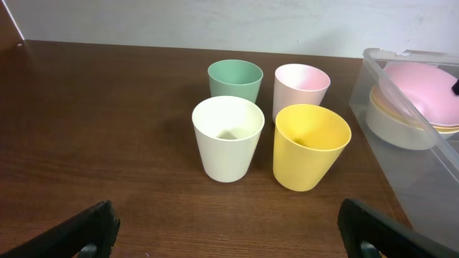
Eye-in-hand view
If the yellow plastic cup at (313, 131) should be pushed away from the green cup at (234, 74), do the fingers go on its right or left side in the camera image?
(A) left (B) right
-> A
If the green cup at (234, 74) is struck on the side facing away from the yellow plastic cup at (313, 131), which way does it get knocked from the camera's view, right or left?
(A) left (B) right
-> B
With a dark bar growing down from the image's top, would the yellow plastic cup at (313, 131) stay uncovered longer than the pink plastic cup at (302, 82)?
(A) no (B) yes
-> B
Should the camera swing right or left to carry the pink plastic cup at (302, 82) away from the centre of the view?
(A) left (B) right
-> A
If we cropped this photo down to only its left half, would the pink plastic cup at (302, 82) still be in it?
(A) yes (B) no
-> B
